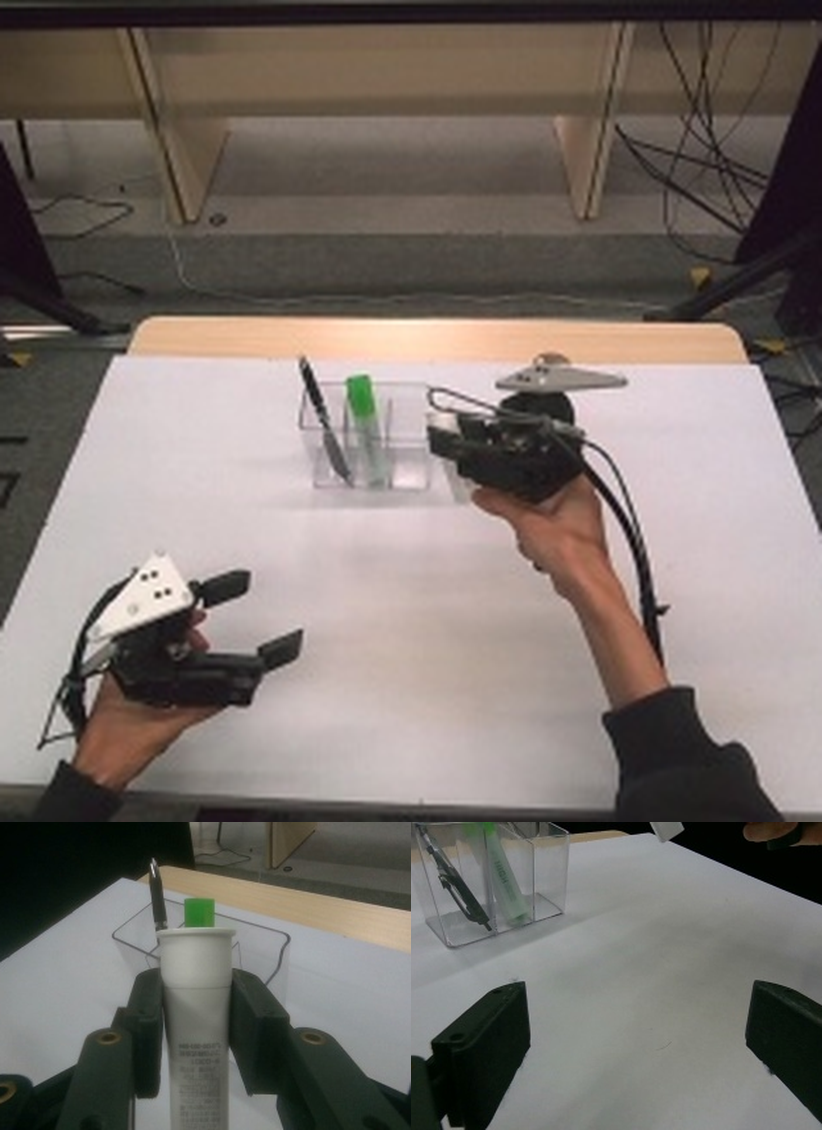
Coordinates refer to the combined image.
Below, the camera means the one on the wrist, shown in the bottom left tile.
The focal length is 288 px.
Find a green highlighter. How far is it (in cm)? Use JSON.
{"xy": [198, 912], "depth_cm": 22.1}
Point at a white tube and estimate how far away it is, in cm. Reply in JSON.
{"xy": [195, 1012], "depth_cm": 7.6}
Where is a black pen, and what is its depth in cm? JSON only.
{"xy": [156, 893], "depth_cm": 24.9}
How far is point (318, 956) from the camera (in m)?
0.303
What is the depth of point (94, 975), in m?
0.368
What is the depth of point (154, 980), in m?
0.085
